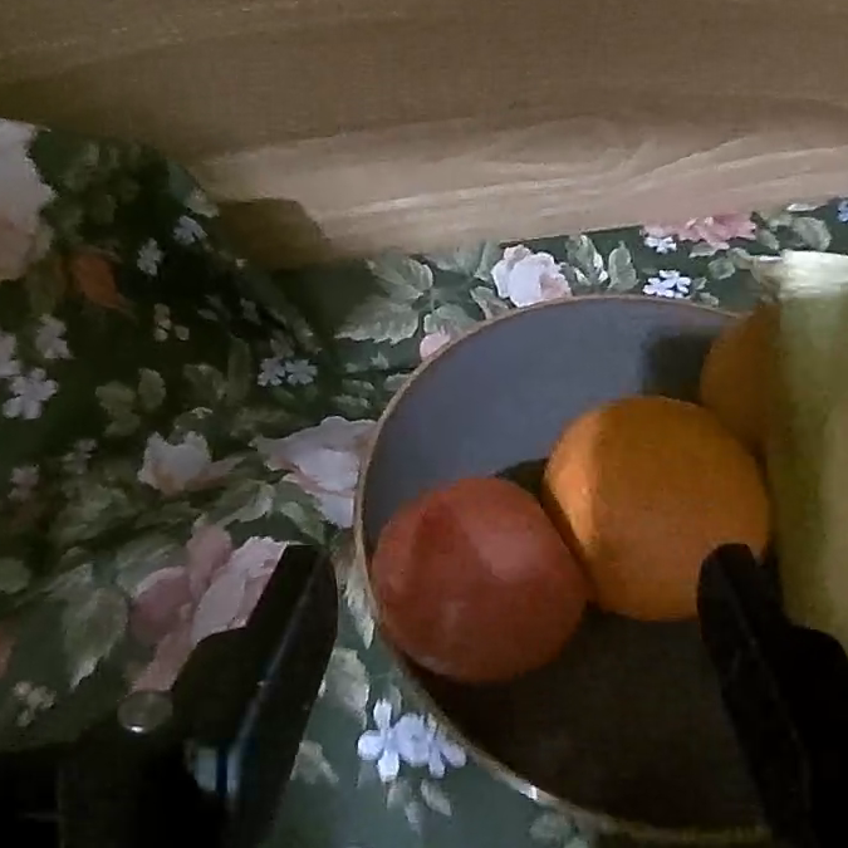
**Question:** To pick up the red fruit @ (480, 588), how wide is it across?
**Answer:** about 1.8 in

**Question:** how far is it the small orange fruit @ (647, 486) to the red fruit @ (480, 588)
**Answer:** about 1.9 in

